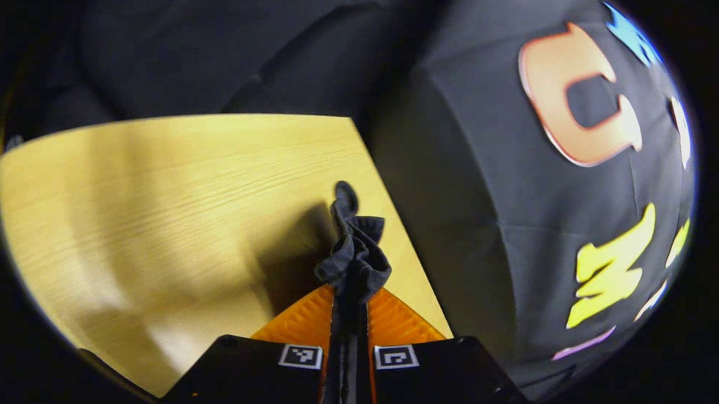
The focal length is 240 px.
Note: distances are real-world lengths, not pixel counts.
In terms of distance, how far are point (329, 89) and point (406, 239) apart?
0.39 meters

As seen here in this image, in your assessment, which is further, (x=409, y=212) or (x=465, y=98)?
(x=409, y=212)

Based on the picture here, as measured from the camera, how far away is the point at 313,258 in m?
0.24

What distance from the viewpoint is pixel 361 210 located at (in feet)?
1.17

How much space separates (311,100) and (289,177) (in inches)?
11.89

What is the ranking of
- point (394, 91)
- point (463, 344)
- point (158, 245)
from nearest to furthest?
point (463, 344) → point (158, 245) → point (394, 91)

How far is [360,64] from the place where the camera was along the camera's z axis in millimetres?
389

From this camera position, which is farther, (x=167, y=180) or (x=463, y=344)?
(x=167, y=180)

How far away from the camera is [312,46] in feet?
1.26

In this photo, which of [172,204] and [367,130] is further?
[367,130]

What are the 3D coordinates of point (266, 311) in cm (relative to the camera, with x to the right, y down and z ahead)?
(-7.6, 10.4, 16.5)

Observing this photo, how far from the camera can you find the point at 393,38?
13.40 inches

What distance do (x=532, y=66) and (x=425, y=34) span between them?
0.688 ft

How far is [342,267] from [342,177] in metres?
0.22

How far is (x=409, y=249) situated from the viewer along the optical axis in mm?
460

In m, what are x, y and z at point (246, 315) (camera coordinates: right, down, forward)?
(-0.087, 0.102, 0.149)

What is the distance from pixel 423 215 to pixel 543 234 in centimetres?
25.2

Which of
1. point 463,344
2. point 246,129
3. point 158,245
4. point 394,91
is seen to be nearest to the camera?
point 463,344

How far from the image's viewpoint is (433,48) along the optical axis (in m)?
0.32

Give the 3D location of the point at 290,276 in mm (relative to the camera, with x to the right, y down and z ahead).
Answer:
(-64, 80, 203)

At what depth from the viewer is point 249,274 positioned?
16.9 cm

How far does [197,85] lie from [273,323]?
1.874 ft

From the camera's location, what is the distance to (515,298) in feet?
1.29
